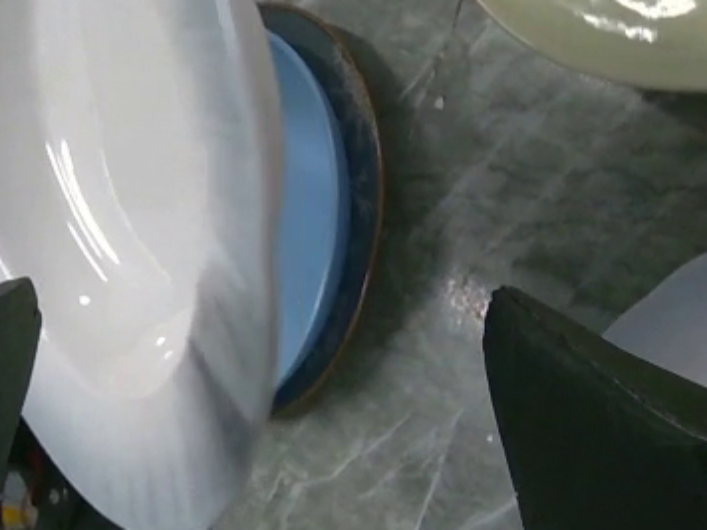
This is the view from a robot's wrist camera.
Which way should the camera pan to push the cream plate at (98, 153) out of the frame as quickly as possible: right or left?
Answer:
right
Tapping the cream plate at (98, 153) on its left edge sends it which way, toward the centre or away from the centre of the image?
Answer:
toward the centre
